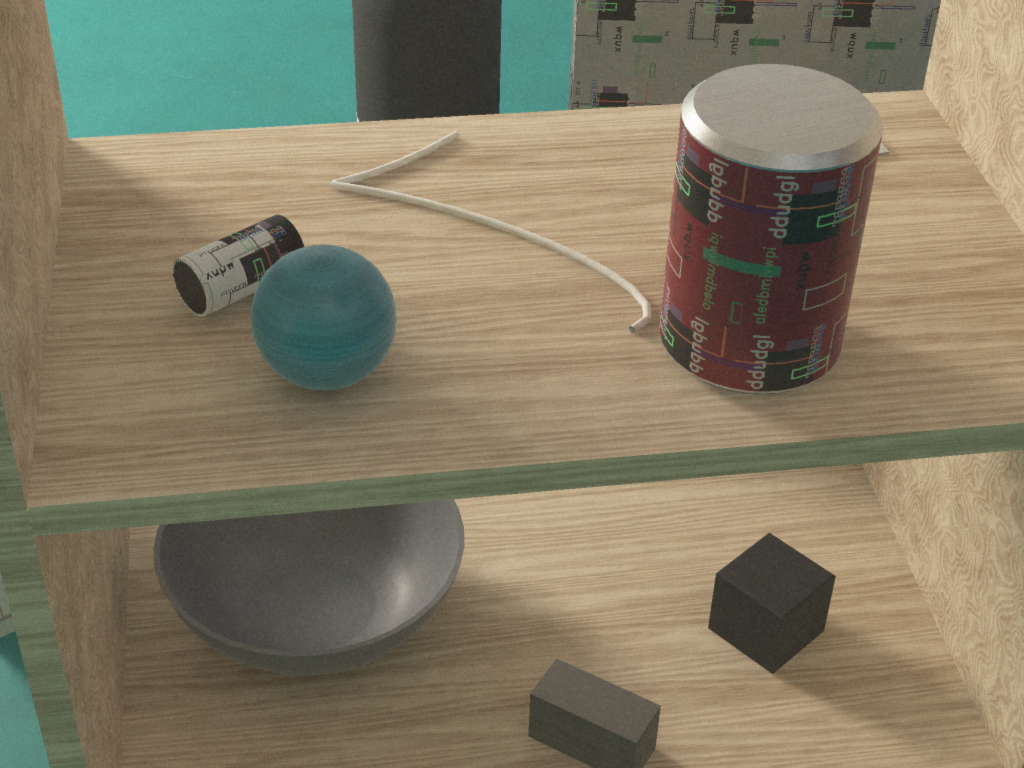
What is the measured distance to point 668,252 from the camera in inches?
25.13

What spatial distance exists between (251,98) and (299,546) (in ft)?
1.76

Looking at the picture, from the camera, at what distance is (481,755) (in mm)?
802

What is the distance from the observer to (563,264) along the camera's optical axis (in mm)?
710

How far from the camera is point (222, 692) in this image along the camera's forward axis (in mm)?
828

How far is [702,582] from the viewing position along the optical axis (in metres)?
0.90

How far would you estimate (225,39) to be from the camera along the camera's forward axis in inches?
55.02

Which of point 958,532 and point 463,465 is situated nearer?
point 463,465

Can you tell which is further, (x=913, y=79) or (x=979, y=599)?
(x=913, y=79)

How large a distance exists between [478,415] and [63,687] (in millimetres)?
198

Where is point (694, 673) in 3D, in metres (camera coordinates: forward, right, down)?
(0.845, 0.095, 0.150)

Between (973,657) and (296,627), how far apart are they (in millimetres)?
349

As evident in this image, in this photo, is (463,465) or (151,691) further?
(151,691)

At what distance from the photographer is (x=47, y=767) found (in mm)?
808

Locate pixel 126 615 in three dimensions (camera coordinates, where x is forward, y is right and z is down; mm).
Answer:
(867, -205, 123)

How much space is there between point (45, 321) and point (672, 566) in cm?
38.9

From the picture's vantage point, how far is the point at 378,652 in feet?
2.62
